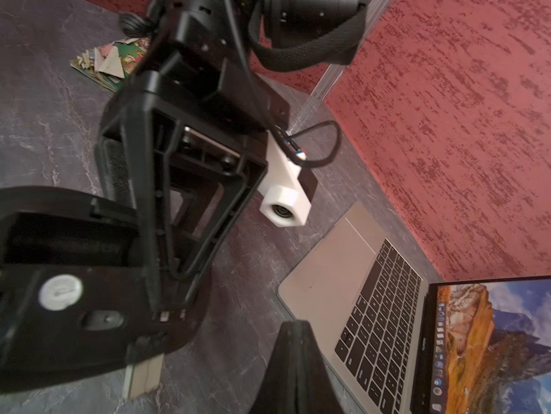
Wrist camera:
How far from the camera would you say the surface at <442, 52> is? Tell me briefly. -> 0.525 metres or so.
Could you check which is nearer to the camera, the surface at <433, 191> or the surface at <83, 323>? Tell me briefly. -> The surface at <83, 323>.
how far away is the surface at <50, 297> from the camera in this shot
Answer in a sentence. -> It's about 0.086 metres away.
